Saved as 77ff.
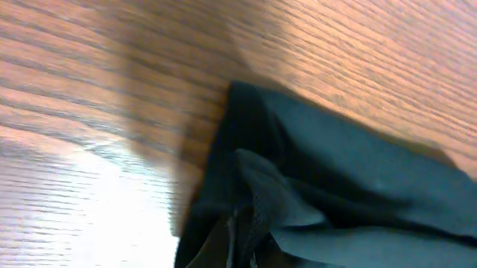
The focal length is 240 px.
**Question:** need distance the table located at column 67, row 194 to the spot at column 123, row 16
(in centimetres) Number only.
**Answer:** 10.7

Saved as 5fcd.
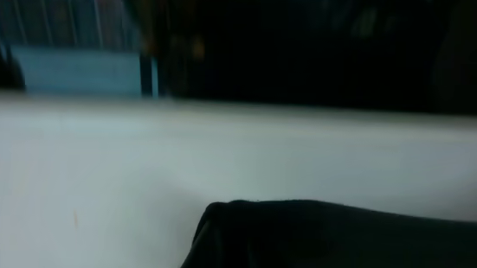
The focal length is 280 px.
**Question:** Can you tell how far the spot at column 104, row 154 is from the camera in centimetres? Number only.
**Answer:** 41.8

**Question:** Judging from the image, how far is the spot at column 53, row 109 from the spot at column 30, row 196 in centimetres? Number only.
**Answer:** 16.0

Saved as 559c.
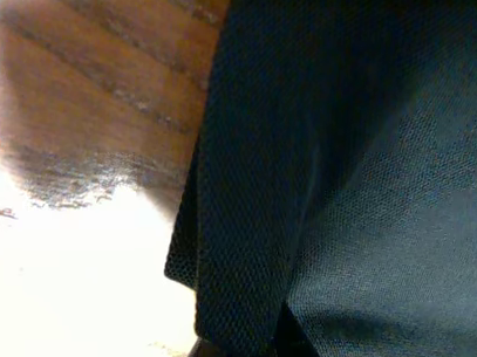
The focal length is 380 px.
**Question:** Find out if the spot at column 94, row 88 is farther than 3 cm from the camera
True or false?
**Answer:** true

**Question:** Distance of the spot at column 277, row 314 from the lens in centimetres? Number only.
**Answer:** 7.6

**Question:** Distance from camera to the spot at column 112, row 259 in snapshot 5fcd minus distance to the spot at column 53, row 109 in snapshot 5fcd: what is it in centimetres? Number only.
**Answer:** 12.9

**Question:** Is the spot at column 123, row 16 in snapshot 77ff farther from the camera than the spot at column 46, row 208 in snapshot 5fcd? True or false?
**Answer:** false

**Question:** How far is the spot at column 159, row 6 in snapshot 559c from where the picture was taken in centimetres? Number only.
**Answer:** 6.2

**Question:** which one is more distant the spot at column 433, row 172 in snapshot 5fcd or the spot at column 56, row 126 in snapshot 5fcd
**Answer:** spot at column 433, row 172 in snapshot 5fcd

